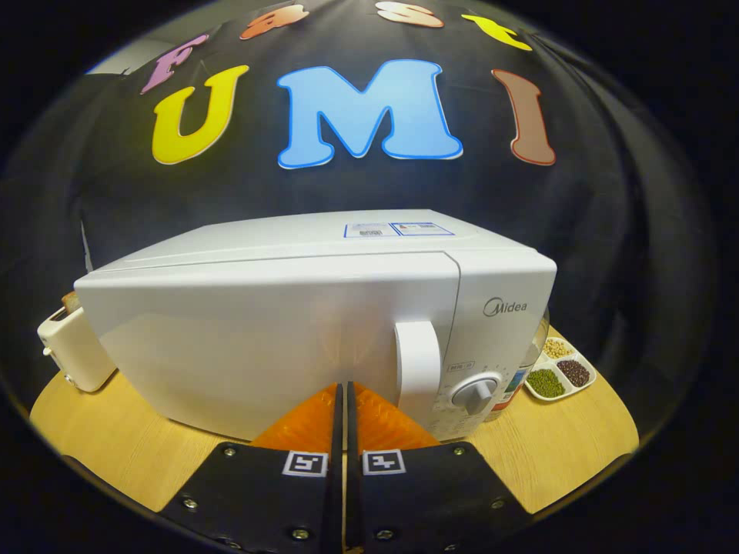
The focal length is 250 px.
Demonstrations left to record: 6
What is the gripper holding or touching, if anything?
It doesn't appear to be holding anything.

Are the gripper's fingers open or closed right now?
Closed, or very nearly so.

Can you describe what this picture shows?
A fisheye view over a gripper shows a white microwave on a wooden table, with a toaster to its left, a divided dish of beans to its right, and colourful letters on a black backdrop behind.

what's the real distance the white microwave at column 310, row 323 to pixel column 556, row 243
Use a full sentence.
Measured point to point, the white microwave at column 310, row 323 and pixel column 556, row 243 are 59.4 cm apart.

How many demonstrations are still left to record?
6 demonstrations

